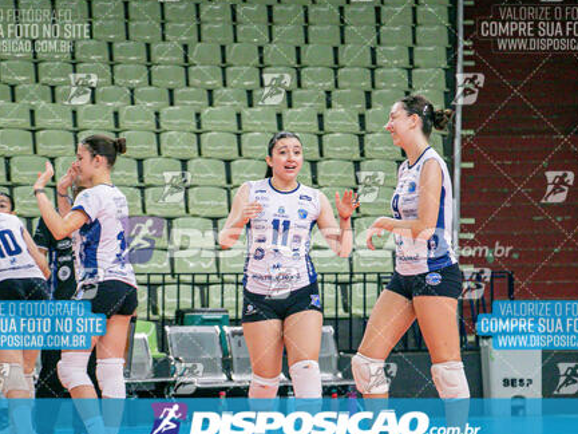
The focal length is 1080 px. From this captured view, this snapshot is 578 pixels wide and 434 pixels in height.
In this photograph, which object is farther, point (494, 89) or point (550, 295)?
point (494, 89)

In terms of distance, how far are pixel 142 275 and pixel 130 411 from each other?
1875mm

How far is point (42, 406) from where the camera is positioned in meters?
8.22

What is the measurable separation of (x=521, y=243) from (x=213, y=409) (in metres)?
4.78

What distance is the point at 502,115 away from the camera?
1444 centimetres

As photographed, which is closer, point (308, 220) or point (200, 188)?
point (308, 220)

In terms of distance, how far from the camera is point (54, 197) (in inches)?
456

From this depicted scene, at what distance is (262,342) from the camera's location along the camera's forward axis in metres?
5.71

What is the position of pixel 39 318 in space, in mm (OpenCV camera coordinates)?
(-1725, 698, 7479)

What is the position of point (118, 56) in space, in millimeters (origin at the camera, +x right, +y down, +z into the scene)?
(-2218, -2079, 14035)

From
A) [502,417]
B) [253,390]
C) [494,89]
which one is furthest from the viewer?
[494,89]

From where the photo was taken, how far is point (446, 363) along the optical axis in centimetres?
550

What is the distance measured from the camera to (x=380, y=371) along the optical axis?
222 inches

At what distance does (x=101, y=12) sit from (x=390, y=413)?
10127 mm

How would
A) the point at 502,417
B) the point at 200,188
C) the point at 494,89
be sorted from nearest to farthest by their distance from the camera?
the point at 502,417
the point at 200,188
the point at 494,89

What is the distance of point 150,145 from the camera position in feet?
41.2

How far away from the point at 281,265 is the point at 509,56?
10447 mm

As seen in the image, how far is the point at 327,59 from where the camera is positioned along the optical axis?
1436 centimetres

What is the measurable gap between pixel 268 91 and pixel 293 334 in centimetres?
828

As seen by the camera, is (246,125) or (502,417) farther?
(246,125)

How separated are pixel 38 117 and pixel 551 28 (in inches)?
285

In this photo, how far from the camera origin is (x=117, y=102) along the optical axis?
43.6ft

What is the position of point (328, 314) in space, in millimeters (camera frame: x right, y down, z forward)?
(420, 1032, 11501)
